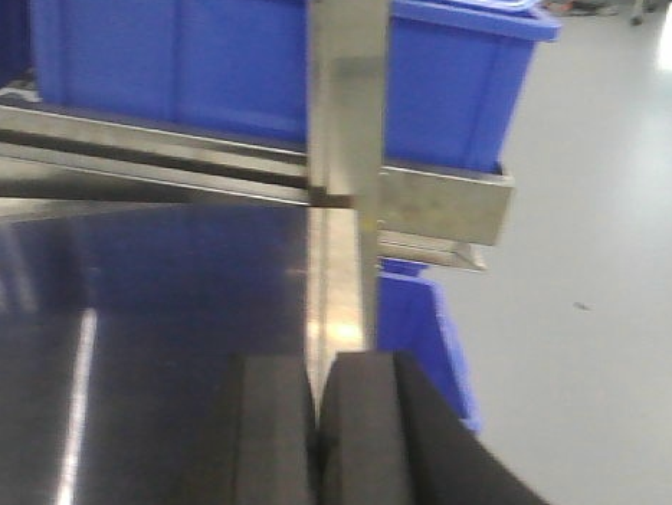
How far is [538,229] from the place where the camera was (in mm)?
2065

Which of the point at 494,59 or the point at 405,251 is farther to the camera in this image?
the point at 405,251

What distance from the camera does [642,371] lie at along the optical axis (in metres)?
1.56

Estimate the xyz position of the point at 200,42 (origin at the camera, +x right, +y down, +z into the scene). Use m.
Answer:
(-0.119, -0.185, 0.616)

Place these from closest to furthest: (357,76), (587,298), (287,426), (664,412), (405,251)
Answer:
1. (287,426)
2. (357,76)
3. (405,251)
4. (664,412)
5. (587,298)

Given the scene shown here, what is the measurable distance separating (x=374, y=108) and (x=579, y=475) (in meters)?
0.98

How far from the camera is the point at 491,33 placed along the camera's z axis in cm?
61.0

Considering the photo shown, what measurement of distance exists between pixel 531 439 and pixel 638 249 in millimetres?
841

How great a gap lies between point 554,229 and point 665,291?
0.35 m

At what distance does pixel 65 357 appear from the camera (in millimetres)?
426

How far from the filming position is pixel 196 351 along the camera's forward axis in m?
0.43

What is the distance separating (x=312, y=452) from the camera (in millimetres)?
96

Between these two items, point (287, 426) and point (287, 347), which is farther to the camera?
point (287, 347)

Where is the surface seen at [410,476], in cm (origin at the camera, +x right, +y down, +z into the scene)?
(0.9, 2.8, 9.2)

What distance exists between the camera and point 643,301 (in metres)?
1.77

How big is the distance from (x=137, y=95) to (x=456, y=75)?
0.952 ft

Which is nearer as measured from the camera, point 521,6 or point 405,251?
point 521,6

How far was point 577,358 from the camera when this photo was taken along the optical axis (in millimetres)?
1584

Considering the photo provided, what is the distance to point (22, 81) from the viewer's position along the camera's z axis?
68.7 cm

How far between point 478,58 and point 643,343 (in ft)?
4.00

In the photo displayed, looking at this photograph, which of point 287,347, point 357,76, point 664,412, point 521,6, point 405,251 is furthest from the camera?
point 664,412

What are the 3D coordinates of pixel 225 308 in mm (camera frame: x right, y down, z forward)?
(-74, 37, 475)

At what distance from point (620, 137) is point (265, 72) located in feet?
7.63
